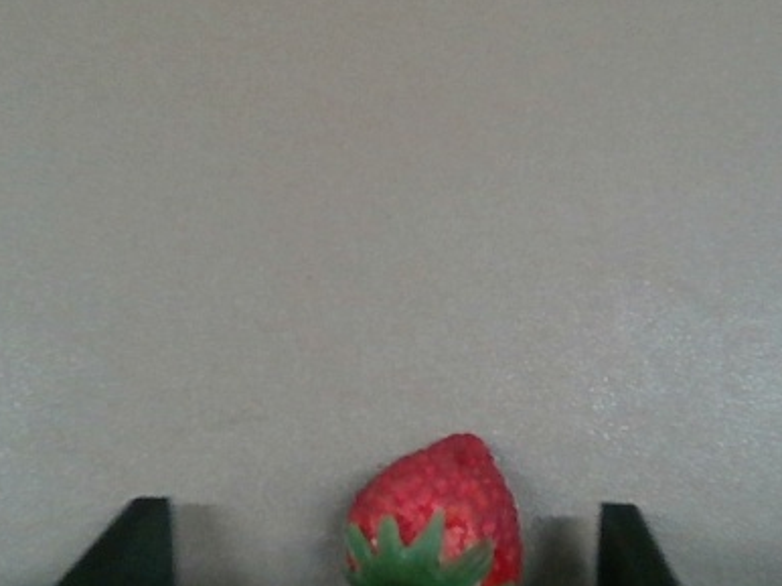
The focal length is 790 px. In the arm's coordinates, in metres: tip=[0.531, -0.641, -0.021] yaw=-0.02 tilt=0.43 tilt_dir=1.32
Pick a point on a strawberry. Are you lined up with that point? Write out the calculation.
Strawberry: pixel (434, 538)
Where the gripper would land: (388, 553)
Offset right in the picture ≈ 0.007 m
Offset up in the picture ≈ 0.004 m
Picture right, in the arm's axes = (cos(yaw), sin(yaw)) = (cos(-0.02), sin(-0.02)) = (1.000, -0.020)
Picture up, in the arm's axes = (-sin(yaw), cos(yaw)) = (0.020, 1.000)
Move = offset right × picture right + offset up × picture up = 0.007 × (1.000, -0.020) + 0.004 × (0.020, 1.000) = (0.007, 0.004) m
New position = tip + move = (0.531, -0.641) + (0.007, 0.004) = (0.538, -0.637) m
Distance to move = √(0.007² + 0.004²) = 0.008 m
Lined up (within 0.02 m)? 0.008 < 0.02, so yes
